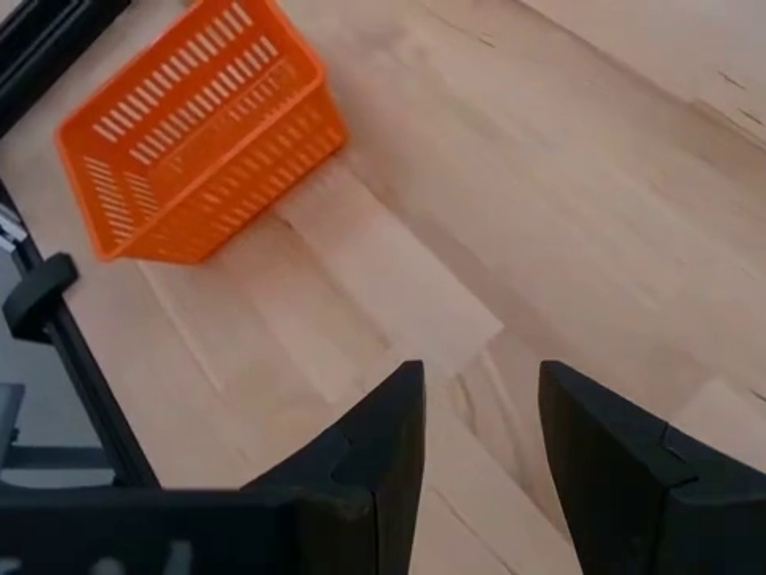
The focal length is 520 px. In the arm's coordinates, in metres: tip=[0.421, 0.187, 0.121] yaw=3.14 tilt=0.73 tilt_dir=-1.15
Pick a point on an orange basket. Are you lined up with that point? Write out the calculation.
Orange basket: at (211, 125)
Spot straight below the gripper: (566, 414)
Error right in the picture ≈ -0.217 m
Error up in the picture ≈ 0.190 m
Picture right, in the arm's axes = (cos(yaw), sin(yaw)) = (cos(3.14), sin(3.14)) = (-1.000, 0.002)
Picture up, in the arm's axes = (-sin(yaw), cos(yaw)) = (-0.002, -1.000)
Move = error right × picture right + error up × picture up = -0.217 × (-1.000, 0.002) + 0.190 × (-0.002, -1.000) = (0.217, -0.190) m
Target = tip + move = (0.421, 0.187) + (0.217, -0.190) = (0.638, -0.003) m
Distance to move = √(0.217² + (-0.190)²) = 0.288 m
Lined up (within 0.02 m)? 0.288 ≥ 0.02, so no
